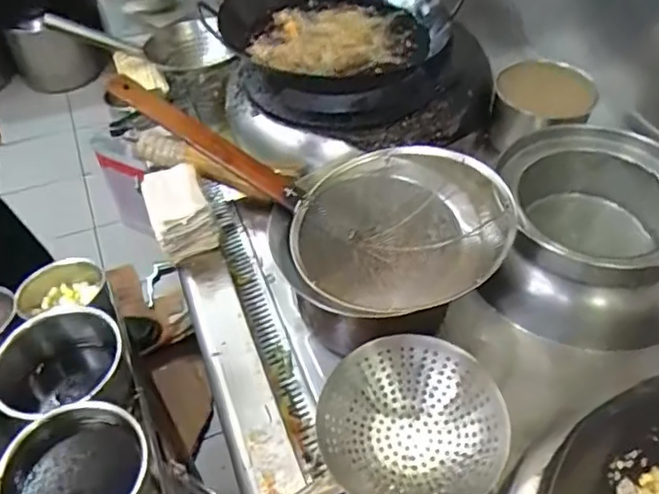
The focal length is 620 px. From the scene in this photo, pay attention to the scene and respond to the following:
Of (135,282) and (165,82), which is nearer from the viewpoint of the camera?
(165,82)

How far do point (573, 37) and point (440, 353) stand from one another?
3.258 ft

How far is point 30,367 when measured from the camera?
0.836 metres

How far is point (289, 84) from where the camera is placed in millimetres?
1073

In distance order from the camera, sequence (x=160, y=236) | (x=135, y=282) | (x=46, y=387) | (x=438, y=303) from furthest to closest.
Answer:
1. (x=135, y=282)
2. (x=160, y=236)
3. (x=46, y=387)
4. (x=438, y=303)

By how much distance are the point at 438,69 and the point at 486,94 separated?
109 millimetres

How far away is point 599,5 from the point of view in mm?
1357

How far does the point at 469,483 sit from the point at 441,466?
0.044 meters

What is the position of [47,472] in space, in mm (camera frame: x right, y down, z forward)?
(-319, 256, 703)

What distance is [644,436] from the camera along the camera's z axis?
63.2cm

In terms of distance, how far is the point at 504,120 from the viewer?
1159 millimetres

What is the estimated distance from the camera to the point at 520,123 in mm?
1100

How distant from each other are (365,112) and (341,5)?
0.288 m

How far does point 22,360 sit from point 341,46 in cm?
72.8

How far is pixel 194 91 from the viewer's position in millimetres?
1277

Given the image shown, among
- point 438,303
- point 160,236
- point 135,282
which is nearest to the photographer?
point 438,303

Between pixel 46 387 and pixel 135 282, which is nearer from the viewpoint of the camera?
pixel 46 387

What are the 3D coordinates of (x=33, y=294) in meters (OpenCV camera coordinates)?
(-0.436, 0.070, 0.917)

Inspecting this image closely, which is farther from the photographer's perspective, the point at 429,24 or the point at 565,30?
the point at 565,30

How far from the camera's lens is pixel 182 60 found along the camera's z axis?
1.466 m

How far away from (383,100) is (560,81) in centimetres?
40.0

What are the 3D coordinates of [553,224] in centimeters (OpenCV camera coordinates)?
(36.5, -3.7, 99.4)

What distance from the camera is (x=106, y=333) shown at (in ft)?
2.779
